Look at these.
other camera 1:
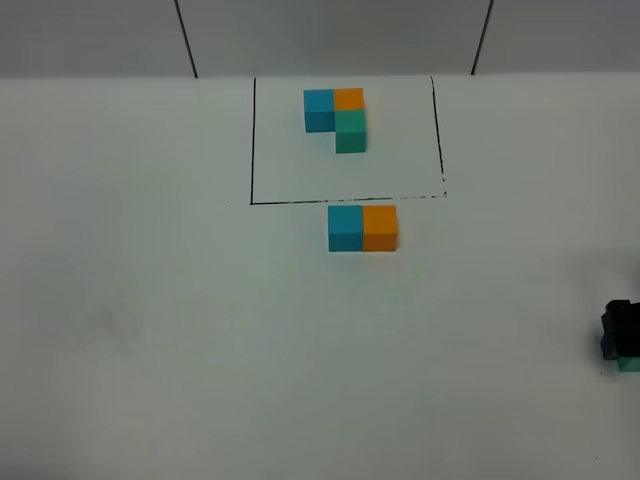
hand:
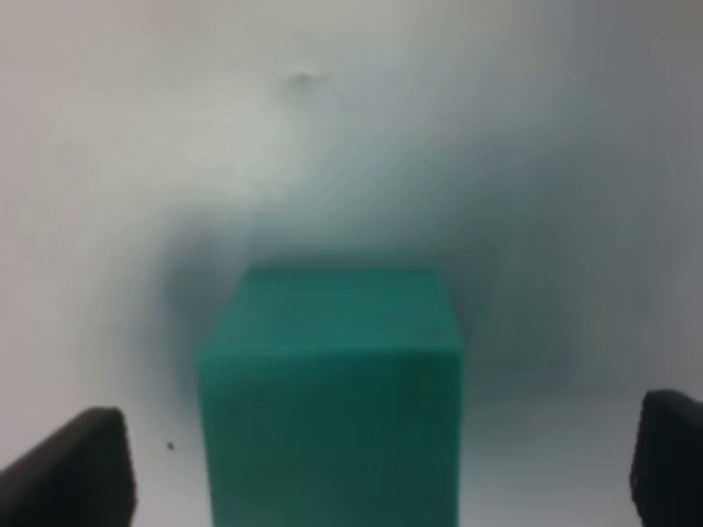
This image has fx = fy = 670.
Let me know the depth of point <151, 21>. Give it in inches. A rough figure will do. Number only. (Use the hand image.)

5

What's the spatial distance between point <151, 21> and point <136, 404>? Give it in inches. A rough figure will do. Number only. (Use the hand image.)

3

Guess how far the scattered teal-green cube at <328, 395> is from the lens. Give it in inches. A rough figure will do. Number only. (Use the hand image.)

4

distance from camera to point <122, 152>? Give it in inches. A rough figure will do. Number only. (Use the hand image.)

5

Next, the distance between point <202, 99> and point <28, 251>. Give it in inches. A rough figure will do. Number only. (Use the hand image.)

2

